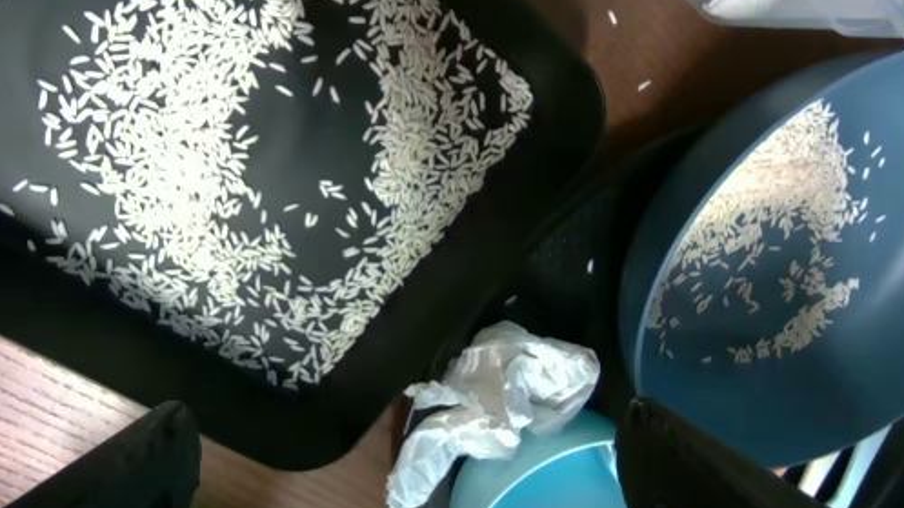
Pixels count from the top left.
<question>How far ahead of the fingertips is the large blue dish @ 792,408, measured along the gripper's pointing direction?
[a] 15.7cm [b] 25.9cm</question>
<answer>a</answer>
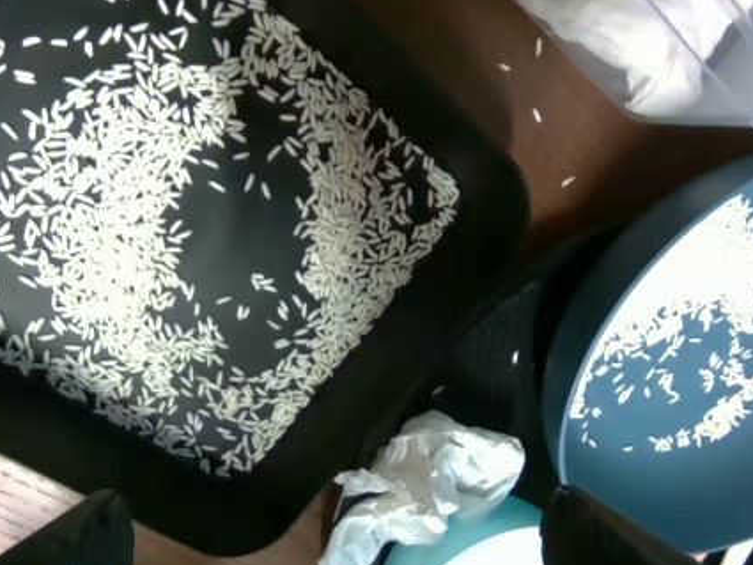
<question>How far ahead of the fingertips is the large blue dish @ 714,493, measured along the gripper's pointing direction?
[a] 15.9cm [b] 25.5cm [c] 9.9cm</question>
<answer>a</answer>
